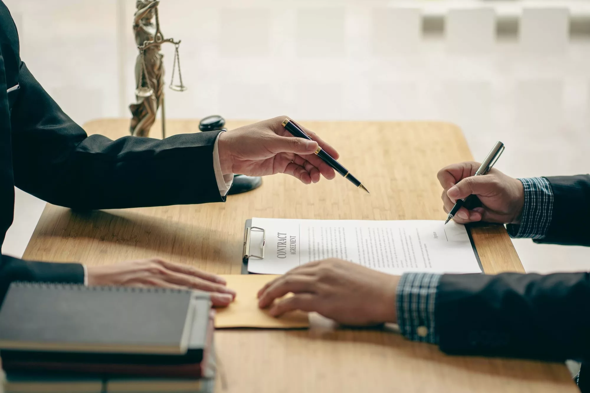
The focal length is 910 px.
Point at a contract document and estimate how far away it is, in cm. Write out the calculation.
Position in the image: (362, 244)
Opposite edges: (251, 242), (472, 248)
Size in pixels = sqrt((472 - 251)^2 + (248 - 242)^2) = 221 px
True size ≈ 27.2 cm
Distance from the camera = focal length * true size / size in pixels = 910 * 27.2 / 221 = 112.0 cm
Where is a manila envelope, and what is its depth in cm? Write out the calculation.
Position in the image: (250, 307)
Opposite edges: (221, 275), (308, 326)
Size in pixels = sqrt((308 - 221)^2 + (326 - 275)^2) = 101 px
True size ≈ 11.1 cm
Distance from the camera = focal length * true size / size in pixels = 910 * 11.1 / 101 = 100.0 cm
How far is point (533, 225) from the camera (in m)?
1.185
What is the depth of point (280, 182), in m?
1.287
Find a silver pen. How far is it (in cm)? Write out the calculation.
Position in the image: (479, 173)
Opposite edges: (445, 223), (502, 143)
Size in pixels = sqrt((502 - 445)^2 + (223 - 143)^2) = 98 px
True size ≈ 12.8 cm
Distance from the camera = focal length * true size / size in pixels = 910 * 12.8 / 98 = 118.9 cm
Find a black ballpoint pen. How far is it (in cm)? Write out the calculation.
Position in the image: (322, 153)
Opposite edges: (284, 121), (370, 193)
Size in pixels = sqrt((370 - 284)^2 + (193 - 121)^2) = 112 px
True size ≈ 14.7 cm
Distance from the camera = focal length * true size / size in pixels = 910 * 14.7 / 112 = 119.4 cm
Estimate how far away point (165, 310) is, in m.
0.889
